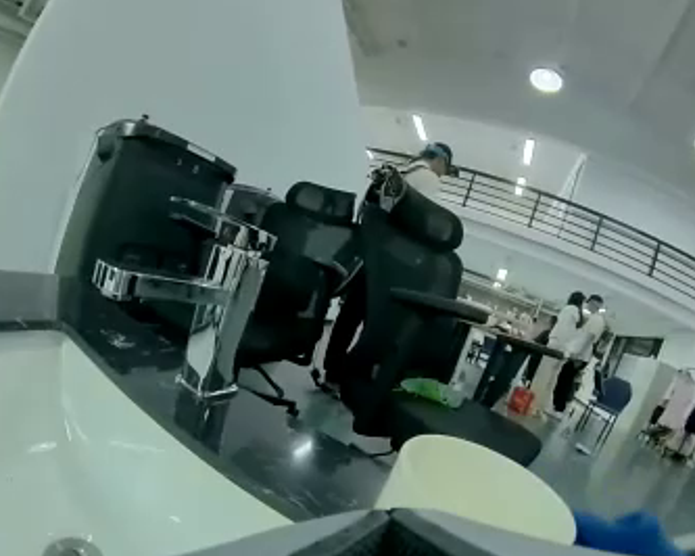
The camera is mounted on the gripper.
Question: Looking at this photo, what's the depth of pixel [268, 245]? Report lengths in meters.
Answer: 0.32 metres.

Question: Looking at this photo, what's the depth of pixel [274, 99]? Report lengths in meters.
Answer: 2.27 metres.

Question: Looking at this photo, what's the depth of the mug at pixel [476, 492]? Report lengths in meters.
Answer: 0.12 metres.

Question: Looking at this photo, what's the depth of pixel [378, 249]? Report lengths in meters.
Answer: 1.04 metres.

Question: Looking at this photo, what's the depth of pixel [608, 239]? Report lengths in meters.
Answer: 4.93 metres.

Question: Looking at this photo, what's the depth of pixel [541, 203]? Report lengths in meters.
Answer: 5.55 metres.

Question: Who is nearer to the camera, pixel [658, 506] or pixel [355, 151]?
Answer: Pixel [658, 506].

Question: how far pixel [274, 99] from the mug at pixel [476, 492]
Report lengths in meters.
Answer: 2.64 metres.

